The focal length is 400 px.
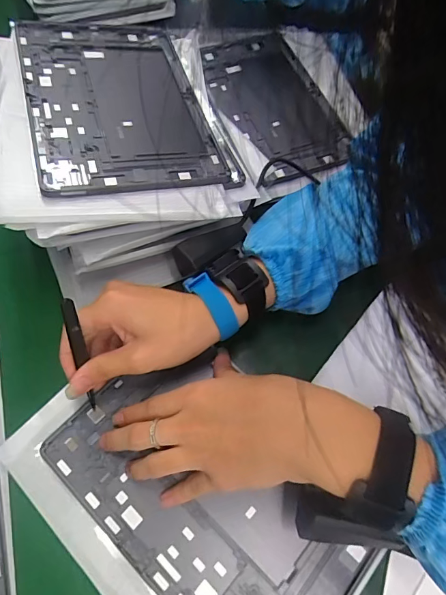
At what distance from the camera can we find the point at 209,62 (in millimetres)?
533

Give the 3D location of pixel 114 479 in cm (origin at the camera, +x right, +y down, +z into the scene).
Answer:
(-9.1, 15.2, 33.1)

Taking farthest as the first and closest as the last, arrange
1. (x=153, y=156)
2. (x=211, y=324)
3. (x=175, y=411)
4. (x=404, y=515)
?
(x=153, y=156)
(x=211, y=324)
(x=175, y=411)
(x=404, y=515)

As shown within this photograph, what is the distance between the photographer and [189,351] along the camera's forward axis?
32.9 centimetres

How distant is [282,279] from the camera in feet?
1.173

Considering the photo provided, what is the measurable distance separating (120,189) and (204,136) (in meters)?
0.115

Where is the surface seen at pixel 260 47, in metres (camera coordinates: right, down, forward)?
(0.052, -0.346, 0.550)

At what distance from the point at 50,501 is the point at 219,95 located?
487 mm

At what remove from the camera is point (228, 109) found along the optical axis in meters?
0.504

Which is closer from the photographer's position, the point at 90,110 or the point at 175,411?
the point at 175,411

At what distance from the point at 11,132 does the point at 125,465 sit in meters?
0.311

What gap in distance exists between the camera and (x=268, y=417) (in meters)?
0.255

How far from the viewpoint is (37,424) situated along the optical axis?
349 millimetres

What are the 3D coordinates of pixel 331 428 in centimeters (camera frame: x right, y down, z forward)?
(6.6, 8.0, 24.4)

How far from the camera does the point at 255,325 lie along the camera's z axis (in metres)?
0.402

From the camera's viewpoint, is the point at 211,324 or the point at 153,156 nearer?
the point at 211,324

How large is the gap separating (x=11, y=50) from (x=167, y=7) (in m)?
0.271

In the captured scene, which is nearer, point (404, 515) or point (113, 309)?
point (404, 515)

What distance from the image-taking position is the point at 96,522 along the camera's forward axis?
313 millimetres

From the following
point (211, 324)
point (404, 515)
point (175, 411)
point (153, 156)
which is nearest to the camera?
point (404, 515)

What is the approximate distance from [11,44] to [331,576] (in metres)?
0.567

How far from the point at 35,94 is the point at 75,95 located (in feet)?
0.119

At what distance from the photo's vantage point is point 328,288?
362 mm
